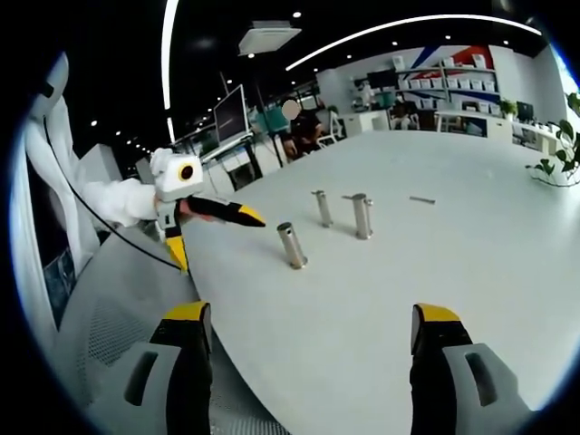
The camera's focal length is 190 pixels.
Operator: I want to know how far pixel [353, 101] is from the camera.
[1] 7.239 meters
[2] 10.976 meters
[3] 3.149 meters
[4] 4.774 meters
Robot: 4
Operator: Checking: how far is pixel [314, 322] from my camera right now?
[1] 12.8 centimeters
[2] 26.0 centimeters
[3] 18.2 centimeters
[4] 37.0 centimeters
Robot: 3
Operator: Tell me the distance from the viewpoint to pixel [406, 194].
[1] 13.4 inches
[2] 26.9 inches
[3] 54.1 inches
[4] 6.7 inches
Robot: 1
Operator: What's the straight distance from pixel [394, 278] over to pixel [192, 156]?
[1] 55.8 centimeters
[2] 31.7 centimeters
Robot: 2
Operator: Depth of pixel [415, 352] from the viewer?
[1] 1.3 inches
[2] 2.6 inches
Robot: 2
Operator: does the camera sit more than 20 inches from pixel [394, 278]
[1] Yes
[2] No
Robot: 2
